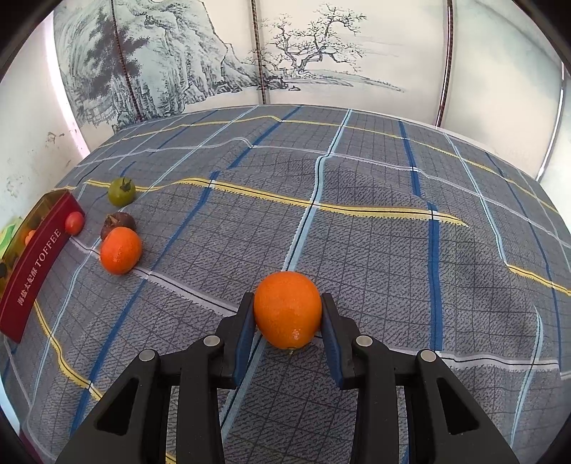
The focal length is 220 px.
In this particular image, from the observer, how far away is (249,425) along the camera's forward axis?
0.085m

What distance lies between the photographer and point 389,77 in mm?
390

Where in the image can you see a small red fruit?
(74,222)

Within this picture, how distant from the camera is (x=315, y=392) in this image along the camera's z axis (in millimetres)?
96

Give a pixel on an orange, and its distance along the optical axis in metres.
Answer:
(287, 308), 0.097 metres

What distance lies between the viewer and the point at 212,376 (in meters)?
0.063

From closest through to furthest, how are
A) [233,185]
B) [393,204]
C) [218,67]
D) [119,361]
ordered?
[119,361], [393,204], [233,185], [218,67]

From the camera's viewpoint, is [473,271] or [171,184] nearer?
[473,271]

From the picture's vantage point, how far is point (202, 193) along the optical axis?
0.677 ft

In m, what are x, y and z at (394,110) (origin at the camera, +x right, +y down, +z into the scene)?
(0.285, -0.346, 0.450)

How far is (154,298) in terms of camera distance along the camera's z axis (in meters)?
0.136

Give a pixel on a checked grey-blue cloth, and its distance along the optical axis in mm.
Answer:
(375, 250), 154 mm

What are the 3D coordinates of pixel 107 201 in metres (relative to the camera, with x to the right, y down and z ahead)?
(-0.257, -0.058, 0.234)

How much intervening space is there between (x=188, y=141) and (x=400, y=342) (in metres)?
0.395

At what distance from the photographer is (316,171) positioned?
0.670 ft

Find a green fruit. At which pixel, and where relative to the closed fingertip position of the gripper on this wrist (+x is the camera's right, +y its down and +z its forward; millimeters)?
[122,191], offset (-194, -95, 71)

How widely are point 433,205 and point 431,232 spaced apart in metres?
0.026

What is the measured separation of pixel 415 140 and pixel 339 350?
354 millimetres

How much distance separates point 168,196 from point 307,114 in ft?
0.983

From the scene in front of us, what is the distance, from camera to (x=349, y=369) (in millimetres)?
66

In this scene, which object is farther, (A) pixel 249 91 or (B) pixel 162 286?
(A) pixel 249 91
